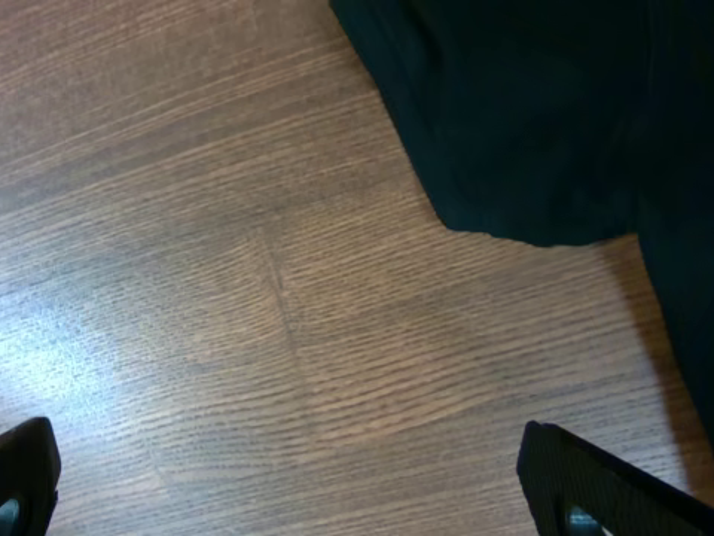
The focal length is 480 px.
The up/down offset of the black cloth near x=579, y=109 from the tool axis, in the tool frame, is 5 cm up.
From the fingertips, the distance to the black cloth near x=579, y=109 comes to 17 cm.
